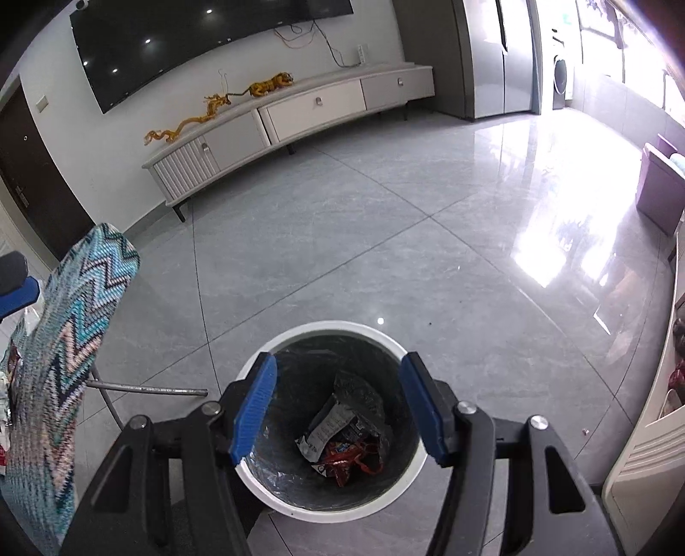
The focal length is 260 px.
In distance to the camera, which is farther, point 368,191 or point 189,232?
point 189,232

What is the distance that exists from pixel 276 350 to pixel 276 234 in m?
0.664

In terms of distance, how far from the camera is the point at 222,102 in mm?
1040

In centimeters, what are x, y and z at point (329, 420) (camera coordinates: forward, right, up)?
(39.1, -1.5, -21.5)

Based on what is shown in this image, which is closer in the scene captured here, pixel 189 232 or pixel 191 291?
pixel 191 291

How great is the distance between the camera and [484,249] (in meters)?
0.677

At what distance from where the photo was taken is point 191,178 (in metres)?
1.094

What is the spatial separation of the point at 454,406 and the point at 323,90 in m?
1.494

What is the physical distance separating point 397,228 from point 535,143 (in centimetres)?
121.3

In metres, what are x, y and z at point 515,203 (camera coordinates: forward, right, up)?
(0.768, 0.644, 0.309)

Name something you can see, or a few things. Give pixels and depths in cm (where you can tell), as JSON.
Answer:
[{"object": "trash bin", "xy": [417, 463], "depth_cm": 20.9}, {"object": "red wrapper", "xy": [346, 460], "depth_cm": 36.1}, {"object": "dark screen", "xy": [201, 38]}, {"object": "crumpled silver-grey wrapper", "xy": [342, 421], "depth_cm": 38.1}, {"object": "grey tiled floor", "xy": [364, 256], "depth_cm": 75.7}]

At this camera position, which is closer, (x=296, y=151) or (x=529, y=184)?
(x=529, y=184)

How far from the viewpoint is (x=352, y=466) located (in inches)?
14.17

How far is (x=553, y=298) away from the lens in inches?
20.76

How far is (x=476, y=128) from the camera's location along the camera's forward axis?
4.003 ft

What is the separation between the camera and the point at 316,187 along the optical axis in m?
1.059

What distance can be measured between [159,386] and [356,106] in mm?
1611

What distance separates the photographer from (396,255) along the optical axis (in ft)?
2.401
